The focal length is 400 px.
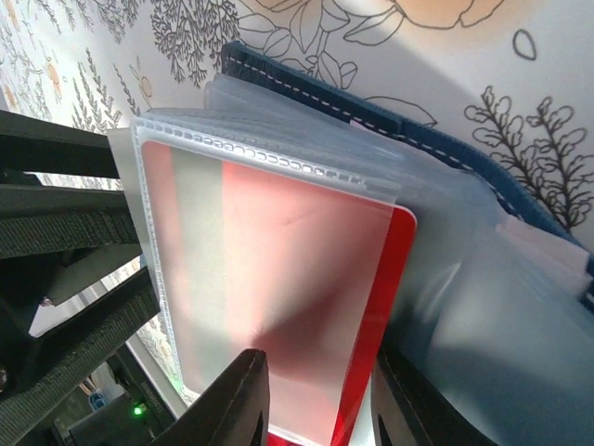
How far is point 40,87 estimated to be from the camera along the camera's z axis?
273 mm

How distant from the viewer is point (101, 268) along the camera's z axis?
14.0 cm

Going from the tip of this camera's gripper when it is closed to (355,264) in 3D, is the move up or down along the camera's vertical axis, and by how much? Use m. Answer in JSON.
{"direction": "up", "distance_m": 0.027}

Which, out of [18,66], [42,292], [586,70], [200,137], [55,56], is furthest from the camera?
[18,66]

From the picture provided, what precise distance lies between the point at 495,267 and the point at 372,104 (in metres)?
0.039

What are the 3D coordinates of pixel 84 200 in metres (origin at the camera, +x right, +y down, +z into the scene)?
(-0.047, -0.005, 0.090)

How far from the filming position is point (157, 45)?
135 millimetres

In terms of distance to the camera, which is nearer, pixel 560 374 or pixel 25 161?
pixel 560 374

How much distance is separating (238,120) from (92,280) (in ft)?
0.312

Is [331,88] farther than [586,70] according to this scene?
Yes

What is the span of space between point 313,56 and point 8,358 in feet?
0.330

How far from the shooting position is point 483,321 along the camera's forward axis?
2.82 inches

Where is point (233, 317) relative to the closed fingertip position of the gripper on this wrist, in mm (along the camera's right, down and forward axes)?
(-22, -12, 0)

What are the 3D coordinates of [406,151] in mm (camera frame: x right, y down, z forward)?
(20, -13, 73)

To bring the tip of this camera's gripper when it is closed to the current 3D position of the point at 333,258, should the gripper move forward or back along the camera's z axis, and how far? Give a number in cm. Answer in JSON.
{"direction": "back", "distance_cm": 1.9}

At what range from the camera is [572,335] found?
0.061m

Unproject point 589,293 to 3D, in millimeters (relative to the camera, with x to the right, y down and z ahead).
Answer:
(45, 11, 59)

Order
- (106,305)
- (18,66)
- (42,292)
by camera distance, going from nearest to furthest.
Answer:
1. (106,305)
2. (42,292)
3. (18,66)

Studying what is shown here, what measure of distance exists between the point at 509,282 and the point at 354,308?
2.9cm

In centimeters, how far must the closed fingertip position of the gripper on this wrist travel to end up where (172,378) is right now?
26.4

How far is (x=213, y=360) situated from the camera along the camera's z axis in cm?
10.7

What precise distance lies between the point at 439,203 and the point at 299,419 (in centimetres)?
7.3

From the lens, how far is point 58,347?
0.103 metres

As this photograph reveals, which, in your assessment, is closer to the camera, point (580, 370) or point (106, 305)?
point (580, 370)

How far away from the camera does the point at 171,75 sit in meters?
0.136

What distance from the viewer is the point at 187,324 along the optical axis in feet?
0.340
